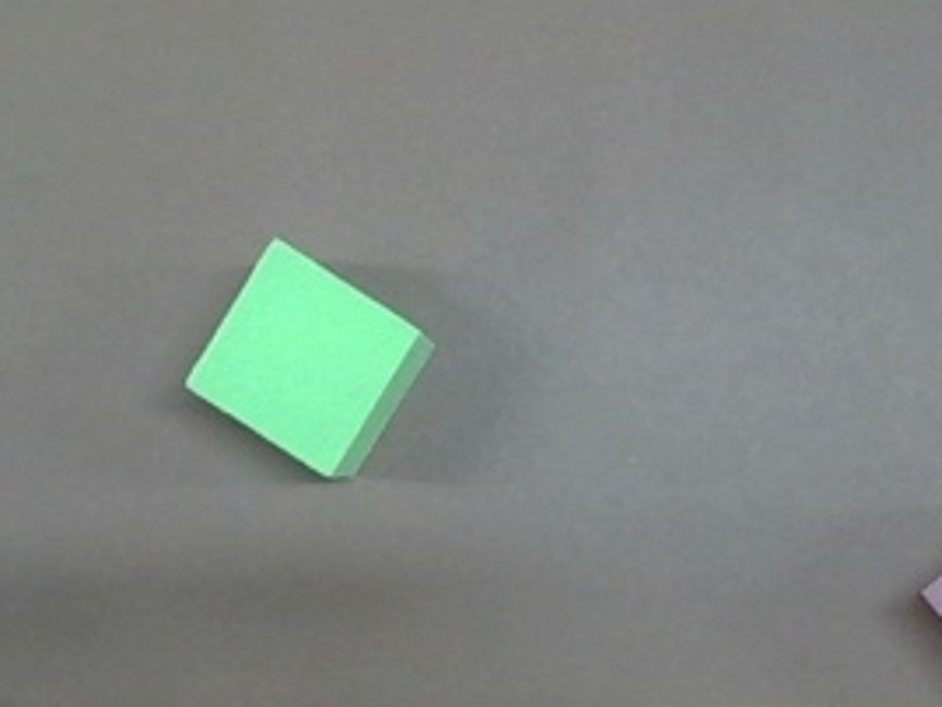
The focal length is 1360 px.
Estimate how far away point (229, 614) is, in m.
0.527
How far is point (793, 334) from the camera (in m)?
0.528
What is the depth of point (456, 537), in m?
0.528
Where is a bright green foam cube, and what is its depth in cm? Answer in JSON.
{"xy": [309, 362], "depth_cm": 46.5}
